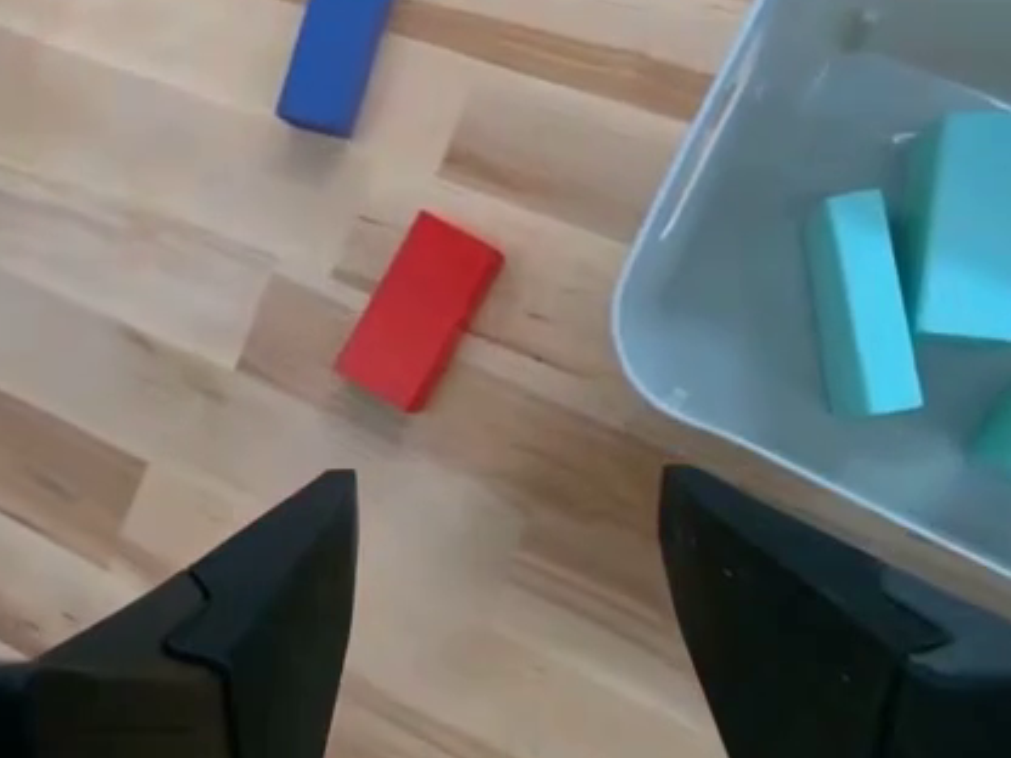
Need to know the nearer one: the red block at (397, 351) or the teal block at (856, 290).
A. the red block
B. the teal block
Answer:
B
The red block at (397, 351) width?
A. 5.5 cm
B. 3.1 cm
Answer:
B
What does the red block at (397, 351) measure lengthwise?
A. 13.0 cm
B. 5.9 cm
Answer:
B
